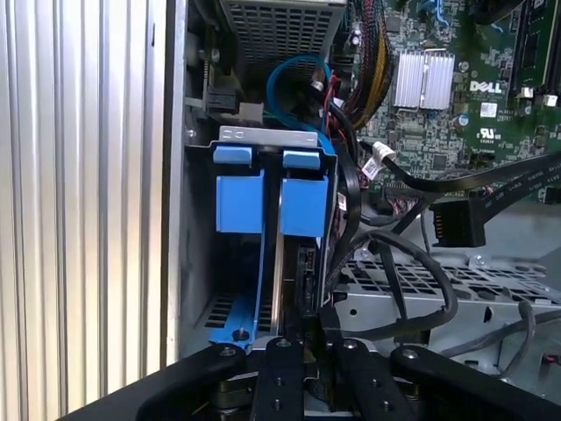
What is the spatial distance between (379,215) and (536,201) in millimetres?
139

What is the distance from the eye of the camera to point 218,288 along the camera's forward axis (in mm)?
277

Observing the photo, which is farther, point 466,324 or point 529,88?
point 529,88

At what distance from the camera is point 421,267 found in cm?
29.9

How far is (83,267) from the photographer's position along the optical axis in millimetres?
320

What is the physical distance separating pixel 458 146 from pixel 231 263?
0.219m

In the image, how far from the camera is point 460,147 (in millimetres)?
288

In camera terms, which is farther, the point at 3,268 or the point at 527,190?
the point at 3,268

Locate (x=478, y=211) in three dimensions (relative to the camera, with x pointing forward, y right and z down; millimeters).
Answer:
(100, 57, -1)

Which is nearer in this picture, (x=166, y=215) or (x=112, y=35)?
(x=166, y=215)

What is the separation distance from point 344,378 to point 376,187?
0.216m

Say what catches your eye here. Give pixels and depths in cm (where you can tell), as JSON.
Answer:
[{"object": "blue cable", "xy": [294, 74]}, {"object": "disk", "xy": [305, 206], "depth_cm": 15.8}, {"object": "green circuit board", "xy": [438, 131], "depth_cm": 28.6}, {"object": "black plug", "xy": [307, 263], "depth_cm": 16.6}]

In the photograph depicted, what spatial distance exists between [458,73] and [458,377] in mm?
264

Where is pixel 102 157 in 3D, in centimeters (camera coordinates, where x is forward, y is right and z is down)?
(30.8, -15.9, -5.1)

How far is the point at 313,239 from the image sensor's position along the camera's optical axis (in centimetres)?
16.6

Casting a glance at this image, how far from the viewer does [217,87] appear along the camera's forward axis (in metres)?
0.176

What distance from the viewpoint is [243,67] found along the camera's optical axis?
20.6 centimetres

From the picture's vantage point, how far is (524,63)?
26.7 cm
